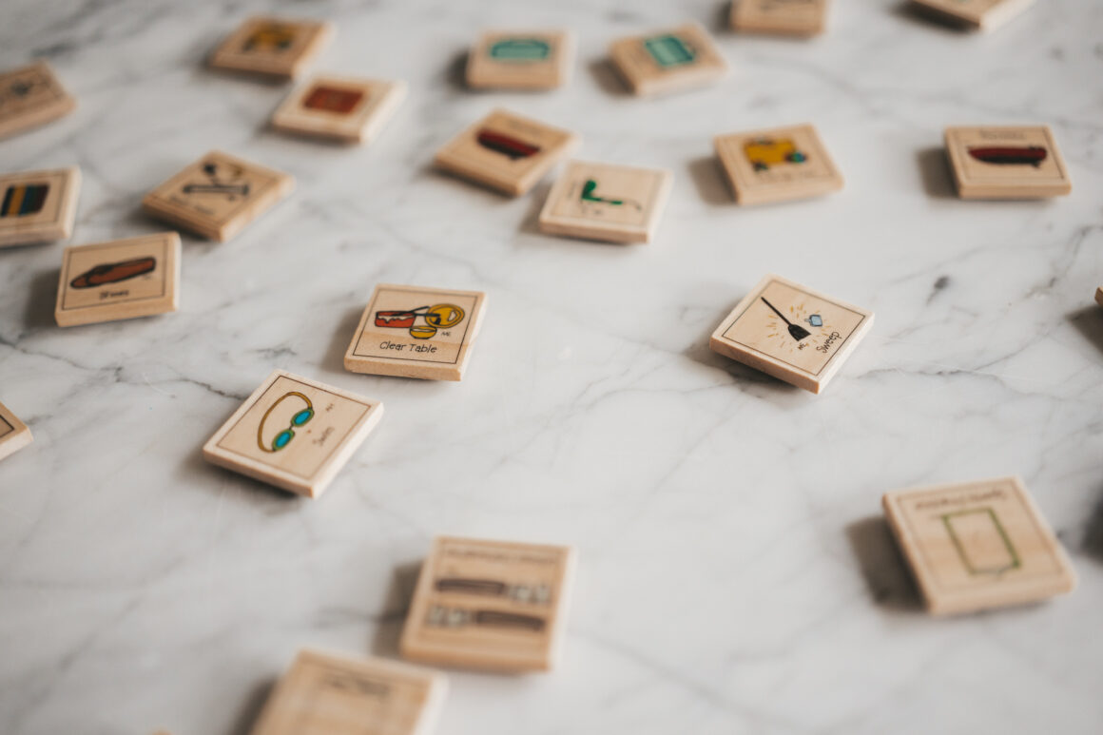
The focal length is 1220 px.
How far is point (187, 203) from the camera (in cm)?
25.8
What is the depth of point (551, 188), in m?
0.258
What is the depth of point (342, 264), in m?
0.251
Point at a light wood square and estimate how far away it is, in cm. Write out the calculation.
Location: (977, 545)
Opposite edges: (884, 512), (1074, 576)
Span in the image = √((1074 - 884)² + (576 - 512)²) = 200 px
True span ≈ 3.2 cm
Distance from the camera = focal length × true span / span in the image = 1220 × 3.2 / 200 = 19.5 cm
